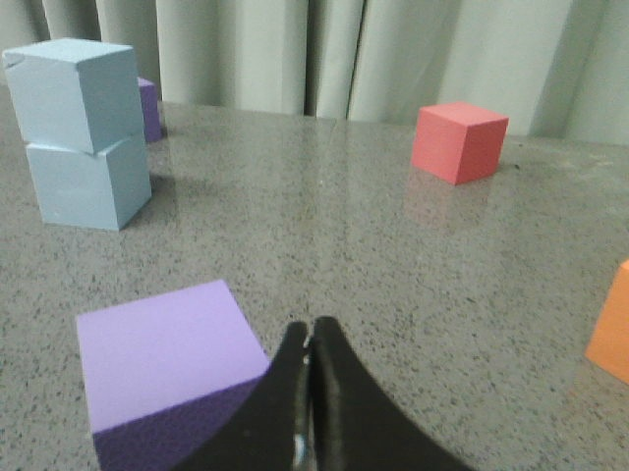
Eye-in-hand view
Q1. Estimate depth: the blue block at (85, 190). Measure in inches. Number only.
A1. 13.8

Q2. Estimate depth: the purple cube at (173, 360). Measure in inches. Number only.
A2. 6.9

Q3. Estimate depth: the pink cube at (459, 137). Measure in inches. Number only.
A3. 17.8

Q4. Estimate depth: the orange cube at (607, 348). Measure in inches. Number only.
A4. 10.4

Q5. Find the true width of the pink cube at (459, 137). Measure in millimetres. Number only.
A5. 83

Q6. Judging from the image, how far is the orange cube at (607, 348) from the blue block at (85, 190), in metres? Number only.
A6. 0.346

